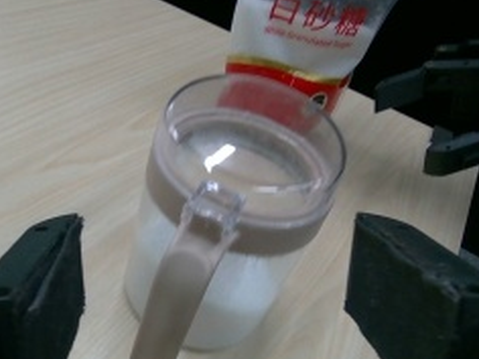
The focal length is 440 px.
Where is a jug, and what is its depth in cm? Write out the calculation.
Location: (246, 153)
Edge pixels: (187, 346), (271, 79)
Span in the image = sqrt((271 - 187)**2 + (346 - 79)**2) = 280 px
True span ~ 13.3 cm
Depth = focal length * true span / span in the image = 440 * 13.3 / 280 = 20.9 cm
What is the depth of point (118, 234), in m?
0.266
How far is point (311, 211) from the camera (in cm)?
16.8
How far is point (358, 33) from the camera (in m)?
0.332
